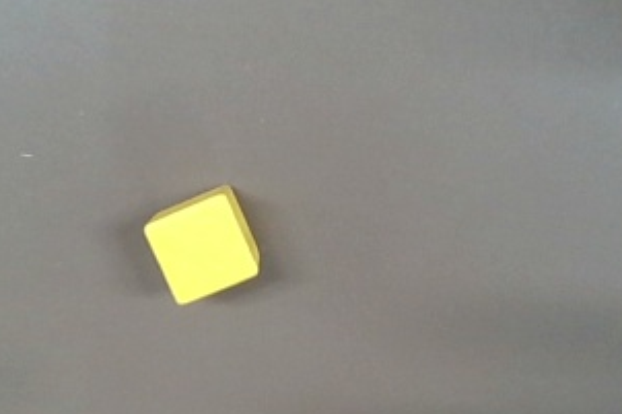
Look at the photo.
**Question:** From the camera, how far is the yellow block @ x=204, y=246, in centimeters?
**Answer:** 43.7 centimeters.

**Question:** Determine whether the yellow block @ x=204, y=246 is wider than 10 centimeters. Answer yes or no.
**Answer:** No.

